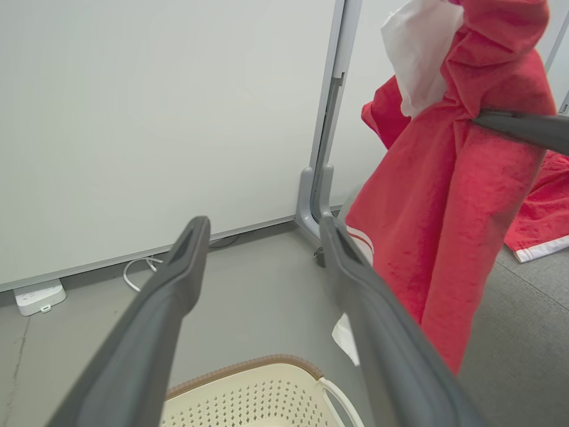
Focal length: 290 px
The spot at pixel (508, 299) — depth? Reply in plain English.
=> Looks like 37.0 cm.
Give me the direct distance from the spot at pixel (116, 36) to the spot at pixel (86, 103). Reply in plain English.
=> Roughly 13.2 cm in a straight line.
How far away from the viewer does the spot at pixel (116, 36) sit? Reply in plain English.
=> 48.0 cm or so.
I need to know which is nearer the camera, the spot at pixel (172, 295) or the spot at pixel (395, 93). Reply in plain English.
=> The closer one is the spot at pixel (172, 295).
